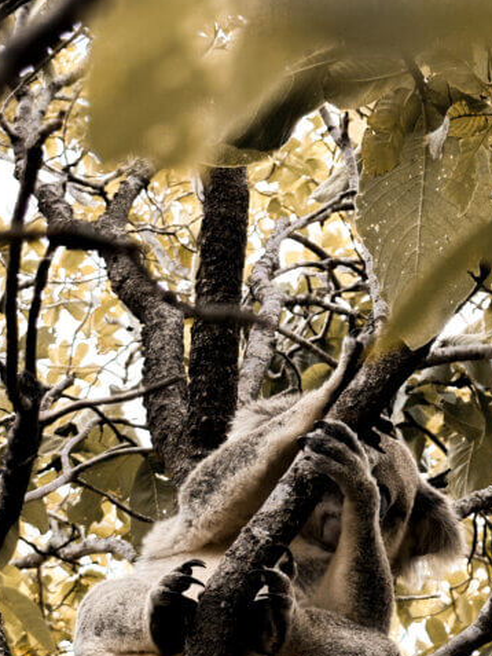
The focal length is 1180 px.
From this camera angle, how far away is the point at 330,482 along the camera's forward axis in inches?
125

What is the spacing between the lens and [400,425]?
458cm

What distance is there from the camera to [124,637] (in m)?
3.44

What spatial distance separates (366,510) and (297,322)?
224cm

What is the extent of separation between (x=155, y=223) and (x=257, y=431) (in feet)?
10.1

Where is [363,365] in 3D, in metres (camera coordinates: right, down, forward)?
(0.27, 0.09, 2.75)

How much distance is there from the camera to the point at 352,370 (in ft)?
9.47

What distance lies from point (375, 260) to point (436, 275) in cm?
116

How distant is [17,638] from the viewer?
563 centimetres

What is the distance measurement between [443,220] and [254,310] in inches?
129

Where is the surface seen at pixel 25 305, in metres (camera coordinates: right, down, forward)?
(-1.21, -0.12, 6.47)

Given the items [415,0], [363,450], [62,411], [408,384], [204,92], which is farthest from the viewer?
[408,384]

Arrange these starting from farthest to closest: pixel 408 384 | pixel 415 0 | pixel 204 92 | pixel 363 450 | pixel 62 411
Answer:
pixel 408 384 > pixel 363 450 > pixel 62 411 > pixel 204 92 > pixel 415 0

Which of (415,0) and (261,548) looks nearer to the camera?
(415,0)

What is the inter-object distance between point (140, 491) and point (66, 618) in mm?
3092

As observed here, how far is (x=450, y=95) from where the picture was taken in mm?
1445

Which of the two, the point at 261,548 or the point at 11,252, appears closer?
the point at 11,252

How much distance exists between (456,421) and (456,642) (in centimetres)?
202

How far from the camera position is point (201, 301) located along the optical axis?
404 cm

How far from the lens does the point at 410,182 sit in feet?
4.89

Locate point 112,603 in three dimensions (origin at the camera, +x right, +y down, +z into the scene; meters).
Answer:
(-0.40, 0.81, 3.54)

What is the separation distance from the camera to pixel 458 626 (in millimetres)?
5295

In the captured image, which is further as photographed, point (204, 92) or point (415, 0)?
point (204, 92)
